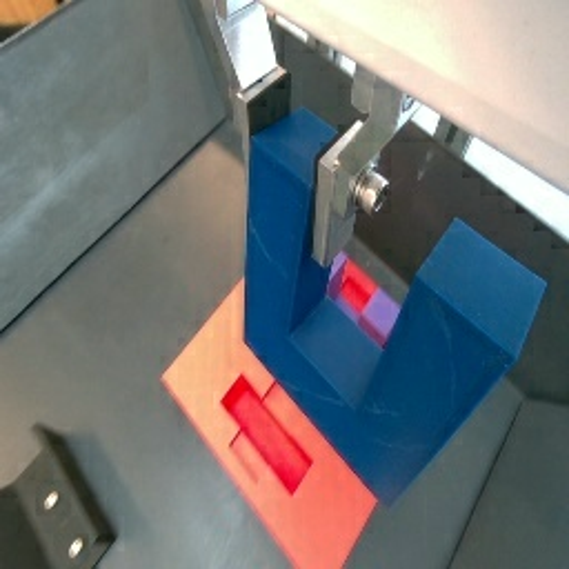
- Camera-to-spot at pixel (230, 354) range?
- Its depth is about 15 inches.
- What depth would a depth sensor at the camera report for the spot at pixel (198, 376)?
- Roughly 15 inches from the viewpoint.
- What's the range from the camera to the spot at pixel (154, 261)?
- It's roughly 20 inches from the lens.
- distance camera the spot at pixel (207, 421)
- Its depth is about 14 inches.
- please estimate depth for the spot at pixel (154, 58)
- It's roughly 21 inches from the lens.
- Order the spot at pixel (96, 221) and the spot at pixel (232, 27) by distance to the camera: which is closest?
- That would be the spot at pixel (232, 27).
